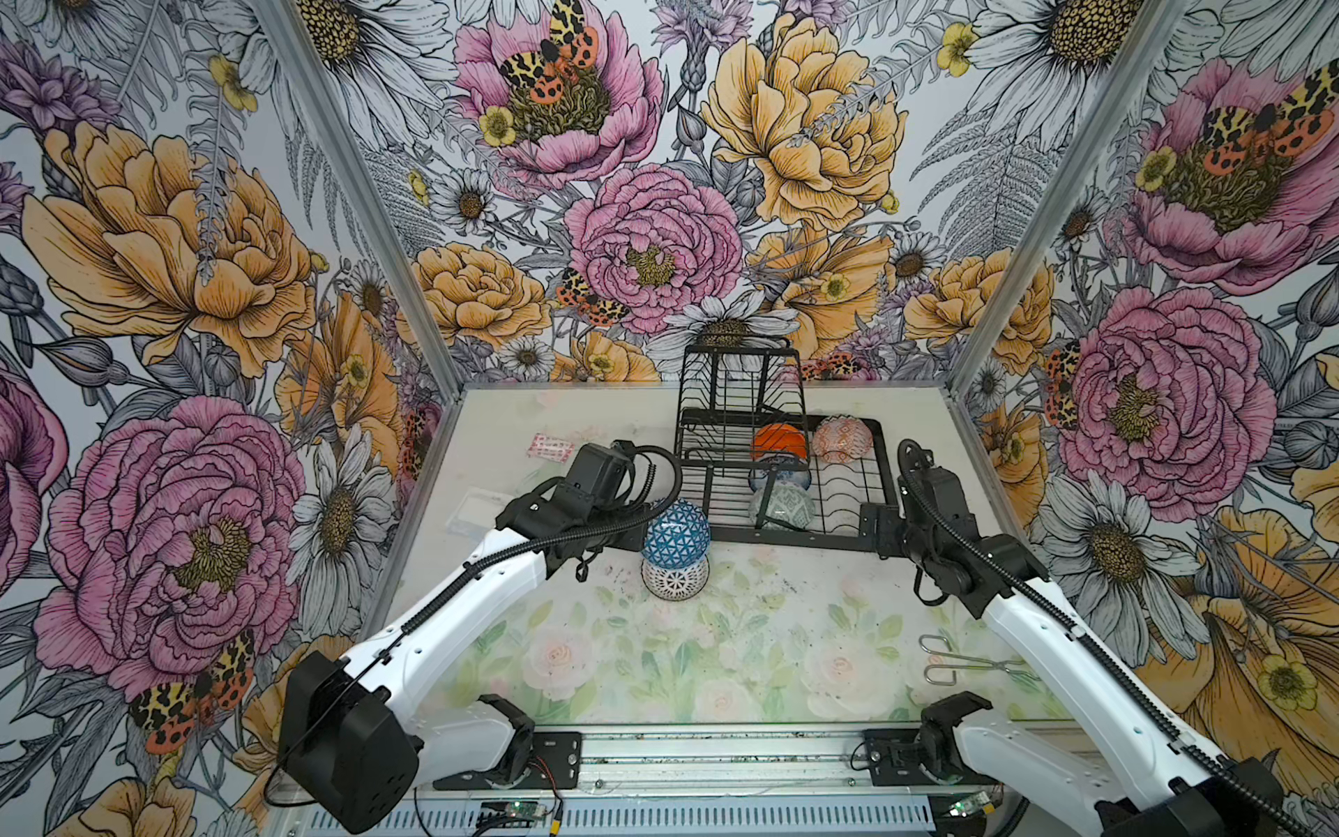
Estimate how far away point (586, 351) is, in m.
1.21
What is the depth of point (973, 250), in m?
1.02
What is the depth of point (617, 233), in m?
0.99
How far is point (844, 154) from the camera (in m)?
0.89
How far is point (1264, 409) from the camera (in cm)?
62.0
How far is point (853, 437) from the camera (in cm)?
108.8
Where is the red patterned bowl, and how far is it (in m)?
(840, 436), 1.098 m
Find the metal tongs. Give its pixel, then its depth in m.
(921, 637), 0.868 m
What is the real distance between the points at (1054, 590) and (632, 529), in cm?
47.4
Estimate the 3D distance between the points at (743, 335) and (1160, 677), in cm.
89.5
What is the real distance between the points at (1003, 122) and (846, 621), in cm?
85.3
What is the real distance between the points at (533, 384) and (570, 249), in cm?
38.4
